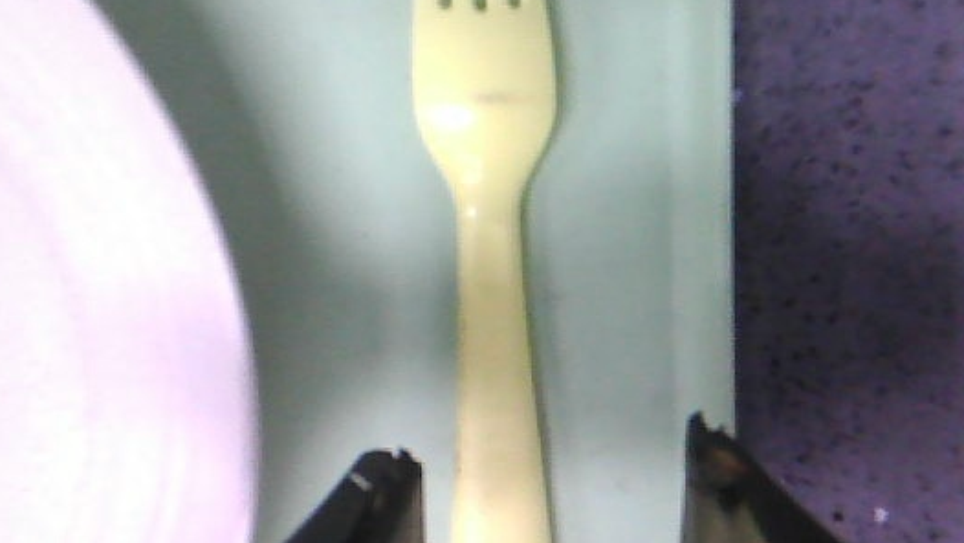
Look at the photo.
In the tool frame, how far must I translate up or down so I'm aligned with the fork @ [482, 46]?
Up 5.1 cm.
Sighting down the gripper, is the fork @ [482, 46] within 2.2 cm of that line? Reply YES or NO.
NO.
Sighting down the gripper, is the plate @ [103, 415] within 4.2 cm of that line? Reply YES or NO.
NO.
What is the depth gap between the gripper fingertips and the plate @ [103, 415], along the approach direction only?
5.0 cm.
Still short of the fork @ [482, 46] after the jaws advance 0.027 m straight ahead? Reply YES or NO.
YES.
